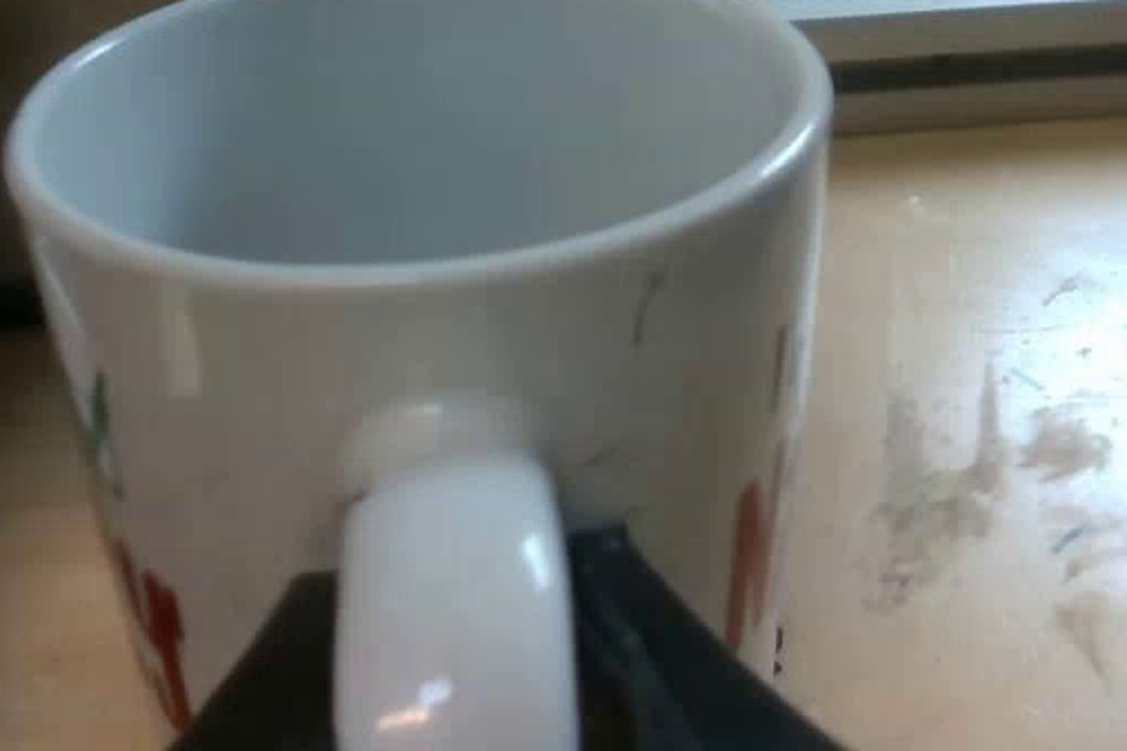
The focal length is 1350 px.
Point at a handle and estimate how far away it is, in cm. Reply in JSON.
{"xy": [456, 725], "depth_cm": 8.5}
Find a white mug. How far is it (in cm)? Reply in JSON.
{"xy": [334, 147], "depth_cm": 17.3}
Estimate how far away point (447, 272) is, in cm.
10.6
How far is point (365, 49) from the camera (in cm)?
16.9
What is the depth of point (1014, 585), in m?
0.215
